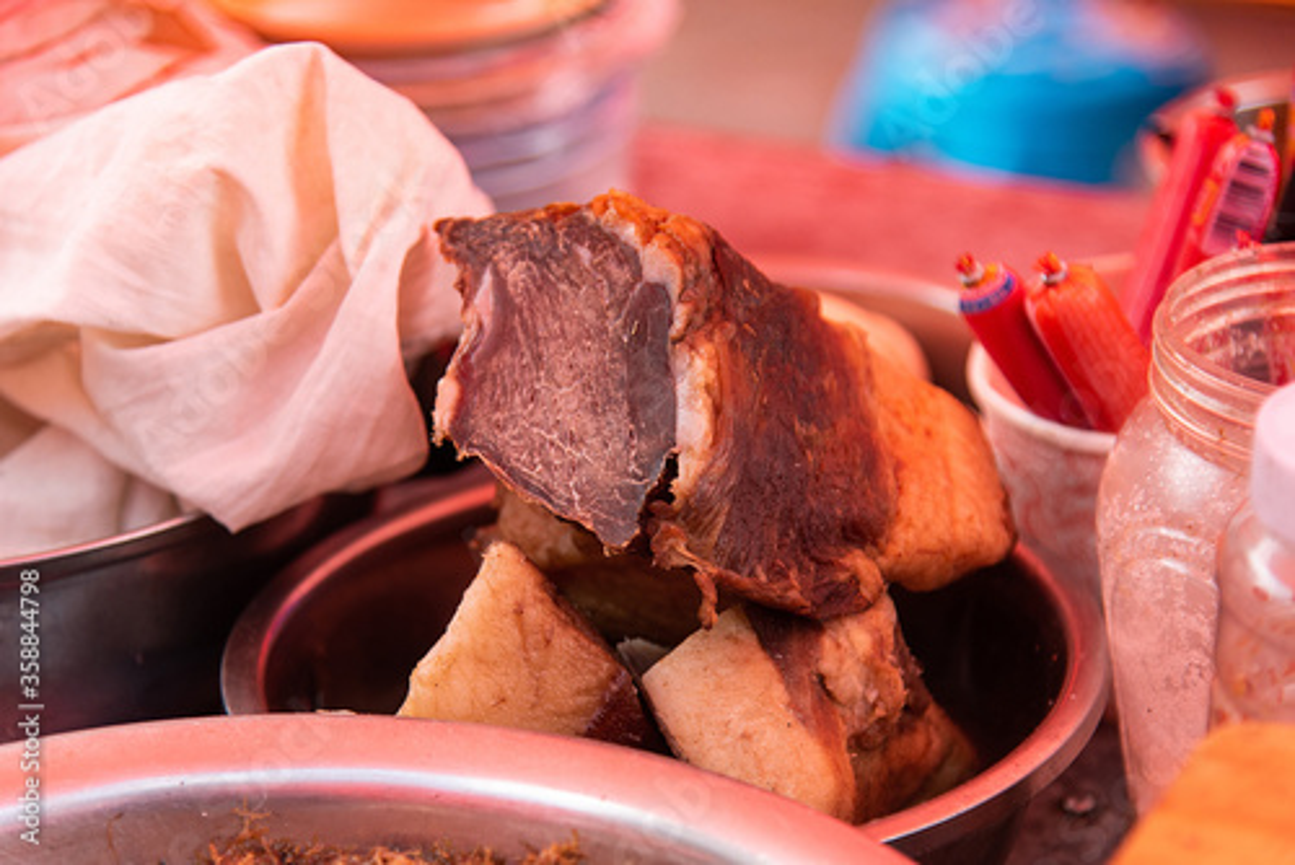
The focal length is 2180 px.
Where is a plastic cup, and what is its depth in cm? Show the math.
Position in the image: (1045, 475)
Endpoints: (980, 345), (1099, 602)
Size in the image = sqrt((1099 - 980)**2 + (602 - 345)**2) = 283 px
True size ~ 8.2 cm
Distance from the camera = focal length * true size / size in the image = 2180 * 8.2 / 283 = 63.2 cm
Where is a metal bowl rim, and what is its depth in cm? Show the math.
Position in the image: (889, 830)
Endpoints: (268, 589), (1091, 729)
Size in the image = sqrt((1091 - 268)**2 + (729 - 589)**2) = 835 px
True size ~ 20.9 cm
Distance from the camera = focal length * true size / size in the image = 2180 * 20.9 / 835 = 54.6 cm
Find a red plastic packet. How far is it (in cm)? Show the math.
Position in the image: (1174, 208)
Endpoints: (1133, 325), (1221, 89)
Size in the image = sqrt((1221 - 1133)**2 + (325 - 89)**2) = 252 px
True size ~ 7.4 cm
Distance from the camera = focal length * true size / size in the image = 2180 * 7.4 / 252 = 64.0 cm
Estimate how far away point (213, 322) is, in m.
0.597
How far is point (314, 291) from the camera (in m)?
0.589
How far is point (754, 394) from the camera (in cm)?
53.1
